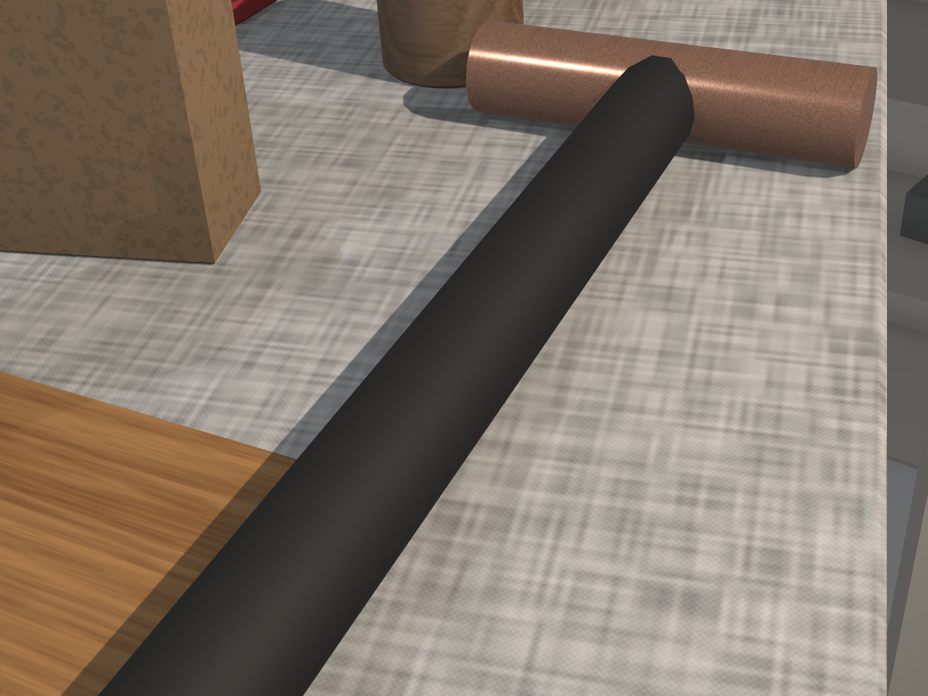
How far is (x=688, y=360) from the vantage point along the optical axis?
0.29m

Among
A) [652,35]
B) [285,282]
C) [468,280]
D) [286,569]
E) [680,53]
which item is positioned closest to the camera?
[286,569]

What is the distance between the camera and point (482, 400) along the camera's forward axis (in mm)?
254

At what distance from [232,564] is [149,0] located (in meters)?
0.14

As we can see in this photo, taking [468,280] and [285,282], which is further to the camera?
[285,282]

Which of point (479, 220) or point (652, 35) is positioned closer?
point (479, 220)

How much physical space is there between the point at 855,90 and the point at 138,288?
0.19 m

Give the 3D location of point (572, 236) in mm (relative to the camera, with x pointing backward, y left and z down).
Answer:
(-293, -24, -25)

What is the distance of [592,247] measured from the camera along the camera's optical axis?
0.30 meters

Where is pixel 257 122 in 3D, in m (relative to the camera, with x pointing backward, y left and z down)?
(-0.399, 0.062, -0.068)

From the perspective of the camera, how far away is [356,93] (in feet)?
1.35

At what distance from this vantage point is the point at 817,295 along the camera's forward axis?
0.31 m

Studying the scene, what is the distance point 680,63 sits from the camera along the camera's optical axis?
0.36m

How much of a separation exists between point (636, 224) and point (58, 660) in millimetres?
179

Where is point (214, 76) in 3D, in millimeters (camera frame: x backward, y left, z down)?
(-323, 61, -66)

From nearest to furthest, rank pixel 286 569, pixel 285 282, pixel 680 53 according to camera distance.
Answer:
pixel 286 569
pixel 285 282
pixel 680 53

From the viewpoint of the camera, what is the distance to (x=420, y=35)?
0.40 meters

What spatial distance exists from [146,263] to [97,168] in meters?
0.03

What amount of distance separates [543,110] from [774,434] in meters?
0.14

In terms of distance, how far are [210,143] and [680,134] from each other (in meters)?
0.12

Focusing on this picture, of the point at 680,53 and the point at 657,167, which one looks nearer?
the point at 657,167

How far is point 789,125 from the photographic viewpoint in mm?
347

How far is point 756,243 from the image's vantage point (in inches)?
12.89
